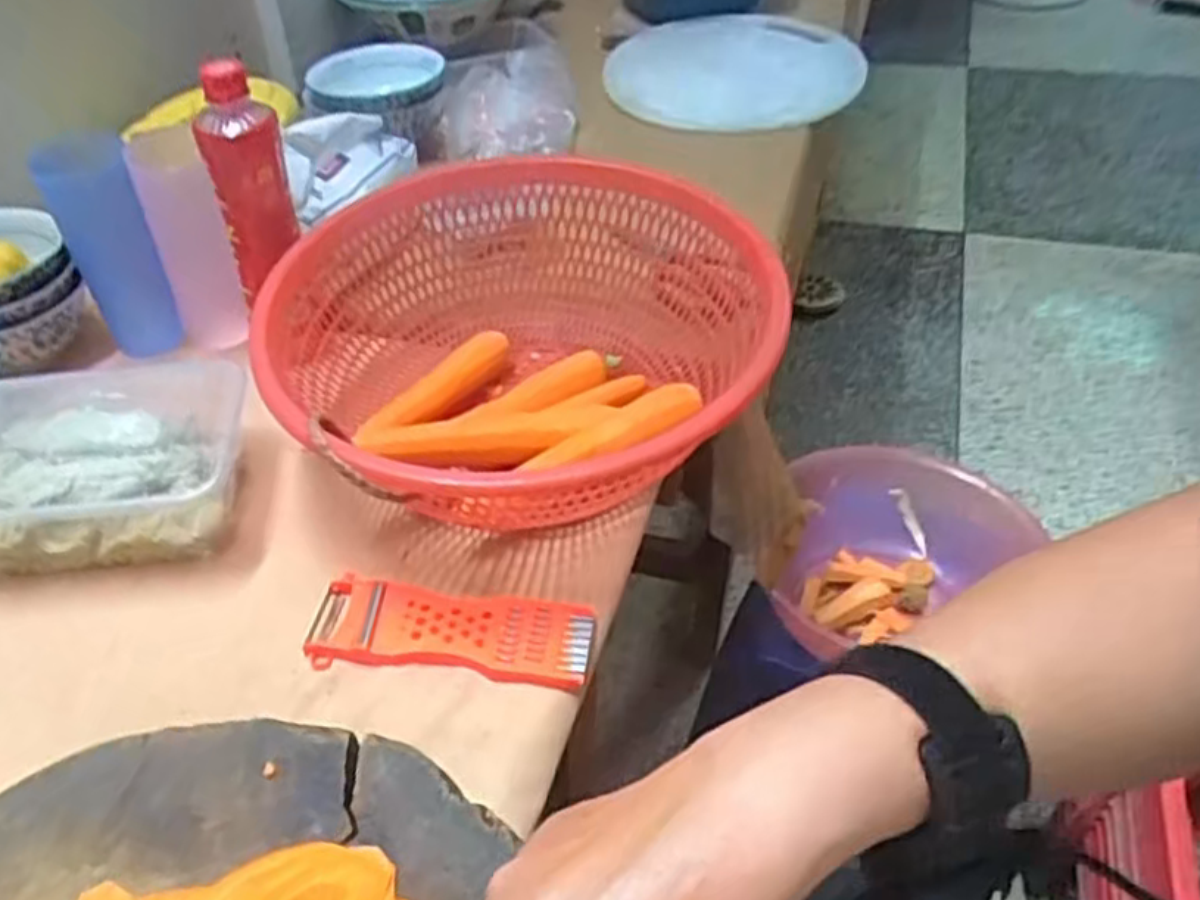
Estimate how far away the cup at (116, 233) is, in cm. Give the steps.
Endpoints: (67, 136), (145, 358)
Physical size ≈ 19.1 cm
Size in pixels = √((145 - 67)² + (358 - 136)²) = 235 px
Focal length ≈ 930 px
Depth = focal length × physical size / size in pixels = 930 × 19.1 / 235 = 75.6 cm
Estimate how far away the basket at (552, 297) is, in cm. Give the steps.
Endpoints: (250, 338), (788, 338)
Physical size ≈ 37.4 cm
Size in pixels = 788 - 250 = 538 px
Depth = focal length × physical size / size in pixels = 930 × 37.4 / 538 = 64.7 cm
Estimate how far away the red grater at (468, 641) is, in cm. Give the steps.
Endpoints: (313, 619), (594, 647)
Physical size ≈ 17.1 cm
Size in pixels = √((594 - 313)² + (647 - 619)²) = 282 px
Depth = focal length × physical size / size in pixels = 930 × 17.1 / 282 = 56.4 cm
